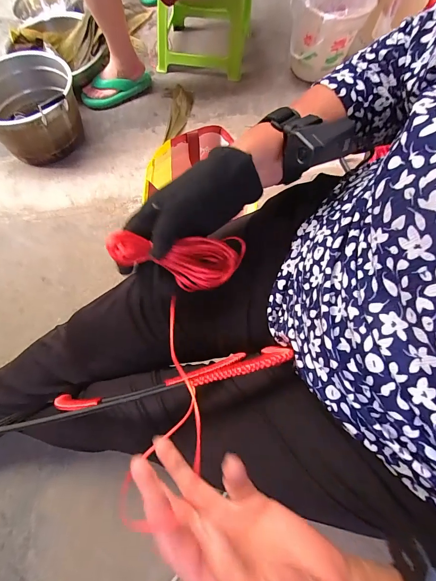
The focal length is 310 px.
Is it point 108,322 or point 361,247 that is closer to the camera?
point 361,247

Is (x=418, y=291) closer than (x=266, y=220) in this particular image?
Yes

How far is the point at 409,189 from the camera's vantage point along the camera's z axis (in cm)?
19.6

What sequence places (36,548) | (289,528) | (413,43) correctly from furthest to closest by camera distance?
(36,548)
(413,43)
(289,528)

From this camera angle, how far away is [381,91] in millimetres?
299

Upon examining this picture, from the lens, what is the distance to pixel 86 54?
1025 mm

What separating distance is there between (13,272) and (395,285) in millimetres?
918

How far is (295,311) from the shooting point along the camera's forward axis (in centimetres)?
30.3

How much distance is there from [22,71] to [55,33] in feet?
1.067

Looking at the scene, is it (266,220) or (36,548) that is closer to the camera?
(266,220)

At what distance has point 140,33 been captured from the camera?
1.171 m

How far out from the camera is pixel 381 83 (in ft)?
0.982

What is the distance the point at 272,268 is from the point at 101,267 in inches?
23.24

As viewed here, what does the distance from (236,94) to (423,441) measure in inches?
46.00

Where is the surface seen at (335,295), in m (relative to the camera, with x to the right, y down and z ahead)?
(0.093, 0.002, 0.262)

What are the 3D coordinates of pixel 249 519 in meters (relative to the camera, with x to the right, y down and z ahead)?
(0.021, 0.169, 0.241)

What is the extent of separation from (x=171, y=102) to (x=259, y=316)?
1.002 m

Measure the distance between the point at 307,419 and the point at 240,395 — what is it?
0.225 ft

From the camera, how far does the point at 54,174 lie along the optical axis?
0.947 meters

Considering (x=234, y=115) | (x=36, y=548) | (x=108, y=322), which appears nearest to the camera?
(x=108, y=322)

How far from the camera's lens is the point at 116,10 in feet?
2.957

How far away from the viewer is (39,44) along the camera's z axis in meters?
1.075

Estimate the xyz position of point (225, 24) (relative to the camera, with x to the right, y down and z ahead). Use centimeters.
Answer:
(2.4, -103.4, 114.8)
